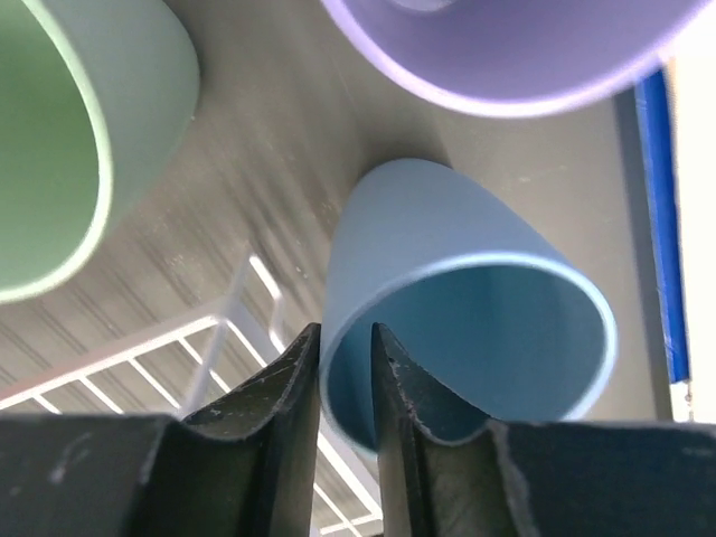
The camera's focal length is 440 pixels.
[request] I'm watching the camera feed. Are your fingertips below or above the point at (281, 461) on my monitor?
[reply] above
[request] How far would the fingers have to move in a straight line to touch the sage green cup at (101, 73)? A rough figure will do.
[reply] about 10 cm
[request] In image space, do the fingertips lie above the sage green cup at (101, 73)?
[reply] no
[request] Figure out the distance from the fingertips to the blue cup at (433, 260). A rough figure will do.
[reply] about 6 cm
